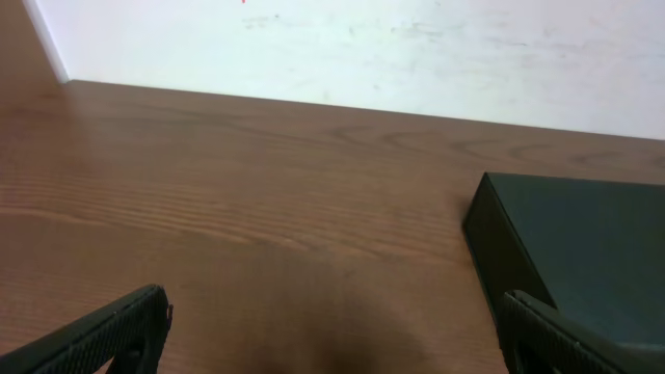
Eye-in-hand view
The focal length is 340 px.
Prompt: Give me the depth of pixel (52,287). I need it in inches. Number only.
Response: 11.8

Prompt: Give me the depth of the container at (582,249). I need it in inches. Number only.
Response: 10.4

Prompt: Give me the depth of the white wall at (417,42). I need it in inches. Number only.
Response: 21.5

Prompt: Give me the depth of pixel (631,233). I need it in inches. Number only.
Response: 11.1

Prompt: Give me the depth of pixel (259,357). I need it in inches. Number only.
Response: 10.4

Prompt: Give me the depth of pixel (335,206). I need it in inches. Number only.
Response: 16.2

